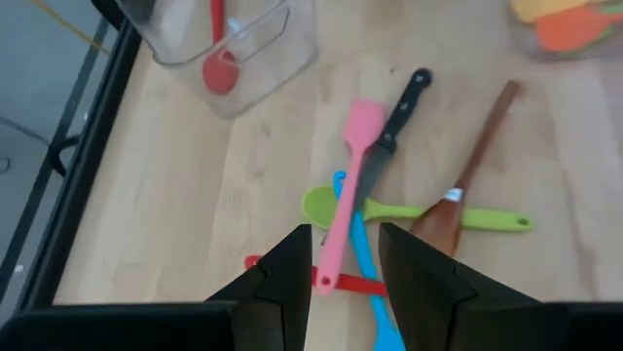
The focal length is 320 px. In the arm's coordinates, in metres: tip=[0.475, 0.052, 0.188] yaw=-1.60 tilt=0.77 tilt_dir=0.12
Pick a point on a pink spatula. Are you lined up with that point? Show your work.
Pink spatula: at (352, 171)
Spot straight below the gripper: (355, 281)
Gap right in the image ≈ 0.002 m
Gap up in the image ≈ 0.096 m
Image right, in the arm's axes = (cos(yaw), sin(yaw)) = (cos(-1.60), sin(-1.60)) = (-0.029, -1.000)
Image up, in the arm's axes = (-sin(yaw), cos(yaw)) = (1.000, -0.029)
Move = gap right * image right + gap up * image up = 0.002 * (-0.029, -1.000) + 0.096 * (1.000, -0.029) = (0.096, -0.005) m
Target = tip + move = (0.475, 0.052) + (0.096, -0.005) = (0.571, 0.047) m
Distance to move = sqrt(0.096^2 + (-0.005)^2) = 0.096 m
Lined up (within 0.02 m)? 0.096 >= 0.02, so no
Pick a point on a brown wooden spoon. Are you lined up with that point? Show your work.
Brown wooden spoon: at (440, 224)
Spot straight below the gripper: (355, 281)
Gap right in the image ≈ 0.072 m
Gap up in the image ≈ 0.044 m
Image right, in the arm's axes = (cos(yaw), sin(yaw)) = (cos(-1.60), sin(-1.60)) = (-0.029, -1.000)
Image up, in the arm's axes = (-sin(yaw), cos(yaw)) = (1.000, -0.029)
Move = gap right * image right + gap up * image up = 0.072 * (-0.029, -1.000) + 0.044 * (1.000, -0.029) = (0.042, -0.073) m
Target = tip + move = (0.475, 0.052) + (0.042, -0.073) = (0.517, -0.021) m
Distance to move = sqrt(0.042^2 + (-0.073)^2) = 0.084 m
Lined up (within 0.02 m)? 0.084 >= 0.02, so no
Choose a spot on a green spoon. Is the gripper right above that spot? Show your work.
Green spoon: at (390, 211)
Spot straight below the gripper: (355, 281)
Gap right in the image ≈ 0.034 m
Gap up in the image ≈ 0.061 m
Image right, in the arm's axes = (cos(yaw), sin(yaw)) = (cos(-1.60), sin(-1.60)) = (-0.029, -1.000)
Image up, in the arm's axes = (-sin(yaw), cos(yaw)) = (1.000, -0.029)
Move = gap right * image right + gap up * image up = 0.034 * (-0.029, -1.000) + 0.061 * (1.000, -0.029) = (0.060, -0.036) m
Target = tip + move = (0.475, 0.052) + (0.060, -0.036) = (0.535, 0.016) m
Distance to move = sqrt(0.060^2 + (-0.036)^2) = 0.070 m
Lined up (within 0.02 m)? 0.070 >= 0.02, so no
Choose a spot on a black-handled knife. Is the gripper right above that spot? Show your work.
Black-handled knife: at (399, 111)
Spot straight below the gripper: (355, 281)
Gap right in the image ≈ 0.050 m
Gap up in the image ≈ 0.158 m
Image right, in the arm's axes = (cos(yaw), sin(yaw)) = (cos(-1.60), sin(-1.60)) = (-0.029, -1.000)
Image up, in the arm's axes = (-sin(yaw), cos(yaw)) = (1.000, -0.029)
Move = gap right * image right + gap up * image up = 0.050 * (-0.029, -1.000) + 0.158 * (1.000, -0.029) = (0.157, -0.055) m
Target = tip + move = (0.475, 0.052) + (0.157, -0.055) = (0.632, -0.003) m
Distance to move = sqrt(0.157^2 + (-0.055)^2) = 0.166 m
Lined up (within 0.02 m)? 0.166 >= 0.02, so no
